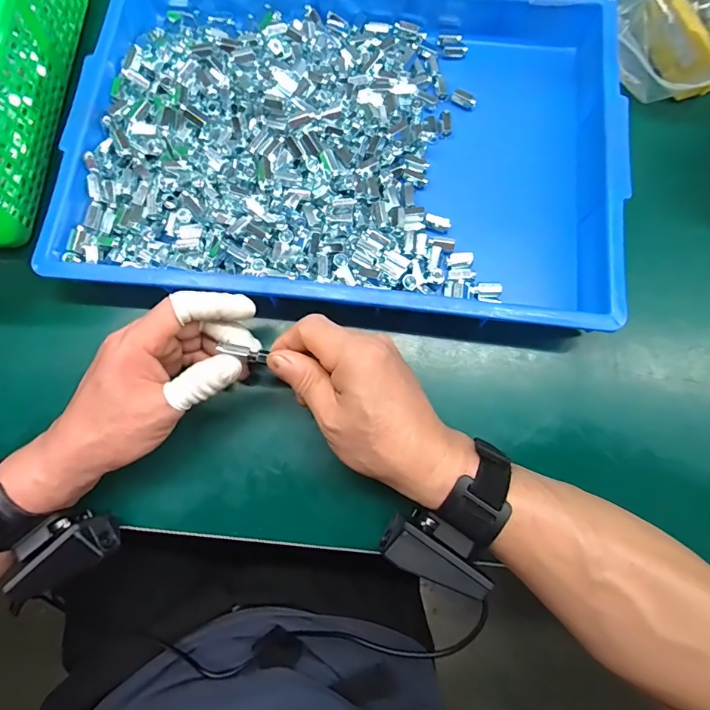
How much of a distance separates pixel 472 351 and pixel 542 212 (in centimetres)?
13.3

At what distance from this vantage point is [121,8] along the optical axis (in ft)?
1.179

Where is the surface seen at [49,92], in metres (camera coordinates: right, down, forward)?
(-0.256, -0.220, 0.360)

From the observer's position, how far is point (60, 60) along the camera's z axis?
0.373m

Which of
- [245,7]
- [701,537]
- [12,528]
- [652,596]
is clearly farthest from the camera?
[245,7]

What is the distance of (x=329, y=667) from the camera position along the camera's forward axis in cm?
41.0

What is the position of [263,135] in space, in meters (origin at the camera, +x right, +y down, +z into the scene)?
(-0.073, -0.177, 0.343)

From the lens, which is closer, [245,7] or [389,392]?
[389,392]

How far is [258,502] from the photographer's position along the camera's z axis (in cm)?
32.9

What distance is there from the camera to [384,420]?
0.264 meters

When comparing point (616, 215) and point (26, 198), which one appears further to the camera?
point (26, 198)

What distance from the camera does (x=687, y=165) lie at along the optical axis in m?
0.372

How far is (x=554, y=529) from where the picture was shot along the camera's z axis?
25.9 centimetres

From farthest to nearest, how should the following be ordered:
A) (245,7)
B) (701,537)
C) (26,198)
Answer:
(245,7), (26,198), (701,537)

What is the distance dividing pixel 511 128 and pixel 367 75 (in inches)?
5.26

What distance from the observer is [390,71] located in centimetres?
36.4

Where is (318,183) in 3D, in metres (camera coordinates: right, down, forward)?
(-0.029, -0.138, 0.342)

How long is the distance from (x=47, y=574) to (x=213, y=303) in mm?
200

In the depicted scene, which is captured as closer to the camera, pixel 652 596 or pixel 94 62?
pixel 652 596

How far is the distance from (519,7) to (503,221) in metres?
0.190

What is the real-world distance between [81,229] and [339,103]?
22.8 cm

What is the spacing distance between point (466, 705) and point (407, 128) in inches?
44.12

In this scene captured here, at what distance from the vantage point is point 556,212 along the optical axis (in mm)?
349
